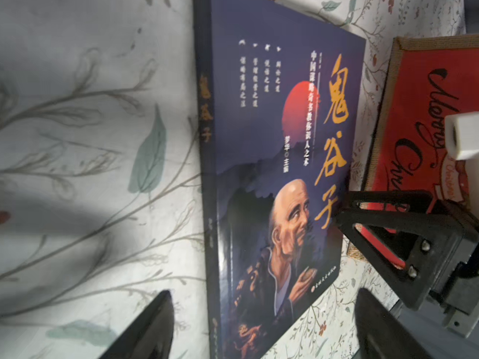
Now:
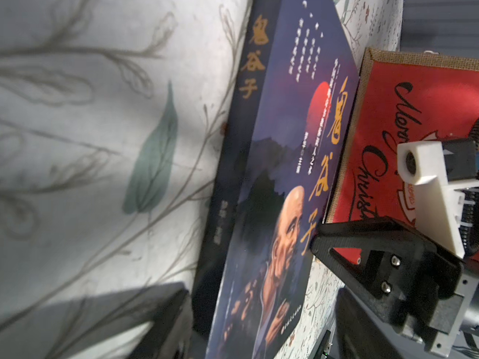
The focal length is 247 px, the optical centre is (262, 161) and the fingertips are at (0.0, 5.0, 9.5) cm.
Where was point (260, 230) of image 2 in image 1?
[249, 228]
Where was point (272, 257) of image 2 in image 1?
[274, 242]
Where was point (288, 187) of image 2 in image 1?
[276, 188]
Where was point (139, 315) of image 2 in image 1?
[147, 264]
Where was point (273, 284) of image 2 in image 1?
[284, 260]
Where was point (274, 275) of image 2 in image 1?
[282, 254]
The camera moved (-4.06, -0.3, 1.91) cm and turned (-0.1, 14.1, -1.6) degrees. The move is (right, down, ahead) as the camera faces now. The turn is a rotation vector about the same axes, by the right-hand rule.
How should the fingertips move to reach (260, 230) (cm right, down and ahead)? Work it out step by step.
Same point in image 1: (249, 228)
Lens distortion: small
With the camera's turn undone = (249, 228) rotated by (0.1, -14.1, 1.6) degrees = (184, 229)
Disparity in x = 184 - 260 = -76 px
Pixels from centre = 184 - 262 = -78 px
Depth = (focal length * move right - pixels from centre * move ahead) / disparity = (247 * (-4.06) - (-78) * 1.91) / (-76) = (-1002.82 - (-148.98)) / (-76) = -853.84 / (-76) = 11.2 cm
Right of the camera: about -0.1 cm
Down from the camera: about 2.9 cm
From the fingertips = (right, down, depth) - fingertips = (-0.1, 2.9, 11.2) - (0.0, 5.0, 9.5) = (-0.1, -2.1, 1.7) cm
Between the fingers? no
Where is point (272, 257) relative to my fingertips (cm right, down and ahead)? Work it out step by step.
Same point in image 1: (274, 242)
Lens distortion: small
With the camera's turn undone = (274, 242) rotated by (0.1, -14.1, 1.6) degrees = (210, 243)
Disparity in x = 210 - 272 = -62 px
Pixels from centre = 210 - 262 = -52 px
Depth = (focal length * move right - pixels from centre * move ahead) / disparity = (247 * (-4.06) - (-52) * 1.91) / (-62) = (-1002.82 - (-99.32)) / (-62) = -903.5 / (-62) = 14.6 cm
Right of the camera: about 0.6 cm
Down from the camera: about 5.3 cm
From the fingertips = (right, down, depth) - fingertips = (0.6, 5.3, 14.6) - (0.0, 5.0, 9.5) = (0.6, 0.3, 5.1) cm
Between the fingers? no
